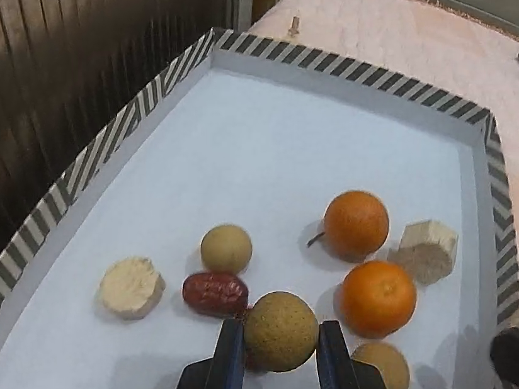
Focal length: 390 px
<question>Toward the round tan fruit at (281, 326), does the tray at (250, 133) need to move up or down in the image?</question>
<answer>down</answer>
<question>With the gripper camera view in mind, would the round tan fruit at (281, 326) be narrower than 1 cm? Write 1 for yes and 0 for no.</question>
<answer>0</answer>
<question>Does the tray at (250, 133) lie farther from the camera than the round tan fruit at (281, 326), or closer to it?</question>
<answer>farther</answer>
